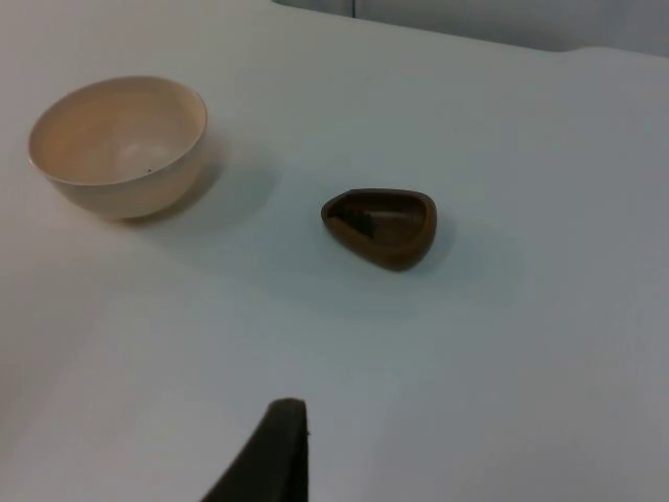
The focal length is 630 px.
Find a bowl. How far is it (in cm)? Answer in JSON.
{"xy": [117, 145], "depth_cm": 60.0}
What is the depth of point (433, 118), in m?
0.618
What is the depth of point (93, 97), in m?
0.575
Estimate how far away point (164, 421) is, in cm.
42.6
